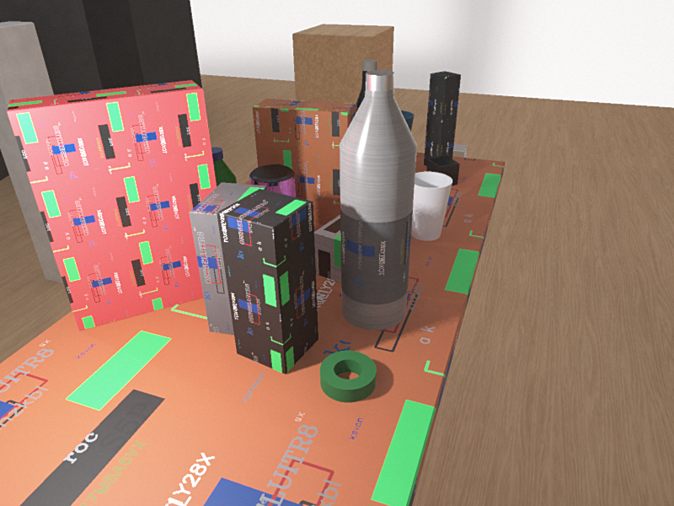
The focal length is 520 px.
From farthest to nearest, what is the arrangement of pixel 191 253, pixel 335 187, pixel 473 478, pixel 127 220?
pixel 473 478
pixel 335 187
pixel 191 253
pixel 127 220

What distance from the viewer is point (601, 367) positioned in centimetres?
174.8

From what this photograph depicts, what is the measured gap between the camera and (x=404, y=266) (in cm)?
64.6

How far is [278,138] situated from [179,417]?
0.49 m

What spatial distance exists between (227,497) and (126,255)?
336 mm

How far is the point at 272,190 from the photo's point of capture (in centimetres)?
83.9

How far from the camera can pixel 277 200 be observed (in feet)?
1.85

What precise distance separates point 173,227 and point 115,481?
310mm

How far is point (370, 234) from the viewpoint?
0.60 meters

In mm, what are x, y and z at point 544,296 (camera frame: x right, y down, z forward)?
(838, 175, 2107)

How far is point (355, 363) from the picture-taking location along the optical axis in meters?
0.60

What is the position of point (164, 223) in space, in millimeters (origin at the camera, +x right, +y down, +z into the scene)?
(-220, -38, 666)

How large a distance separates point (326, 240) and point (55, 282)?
192.4 cm

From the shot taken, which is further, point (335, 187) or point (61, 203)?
point (335, 187)

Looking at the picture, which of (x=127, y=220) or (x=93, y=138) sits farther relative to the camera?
(x=127, y=220)

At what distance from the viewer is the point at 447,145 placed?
113.8 cm

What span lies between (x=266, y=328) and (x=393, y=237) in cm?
17.9

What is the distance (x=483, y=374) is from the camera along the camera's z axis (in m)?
1.73

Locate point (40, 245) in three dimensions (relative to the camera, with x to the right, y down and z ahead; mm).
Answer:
(-1226, -30, 2162)

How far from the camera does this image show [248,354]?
0.62 m

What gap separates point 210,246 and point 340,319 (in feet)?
0.66

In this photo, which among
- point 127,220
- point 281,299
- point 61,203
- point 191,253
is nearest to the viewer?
point 281,299
